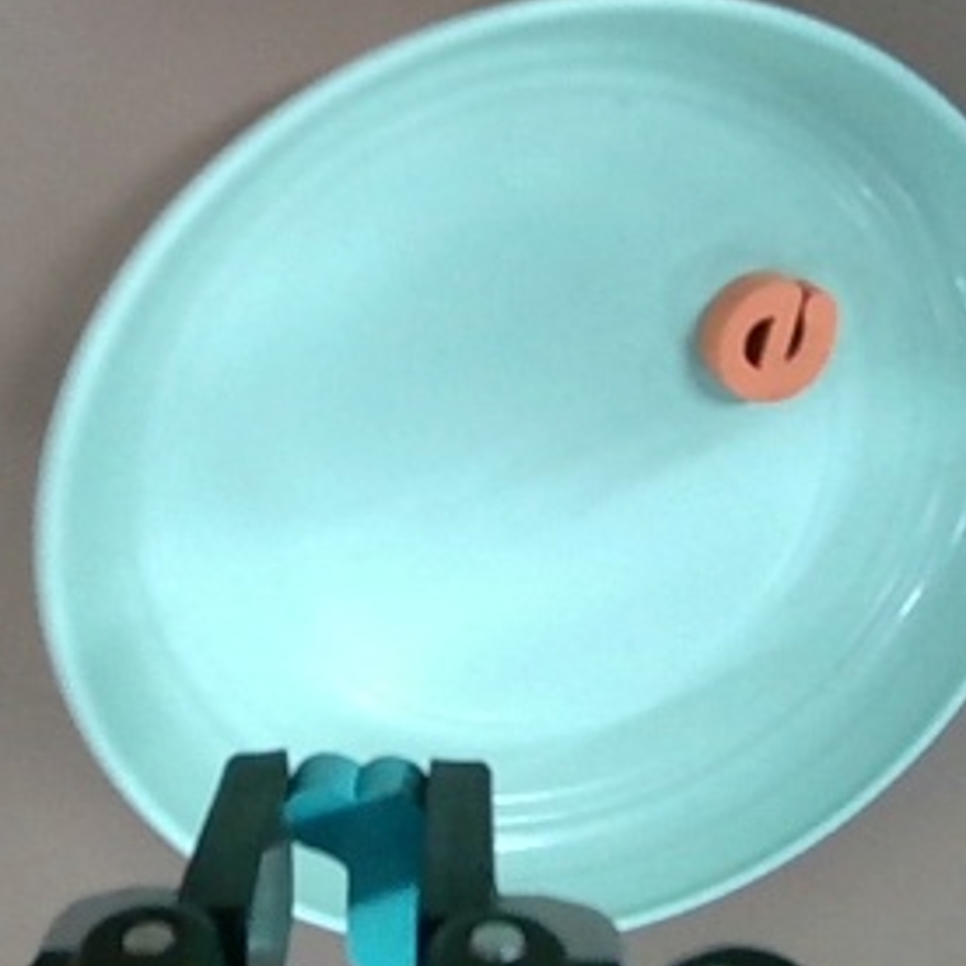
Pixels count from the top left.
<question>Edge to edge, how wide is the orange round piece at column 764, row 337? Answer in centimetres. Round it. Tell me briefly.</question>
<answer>roughly 3cm</answer>
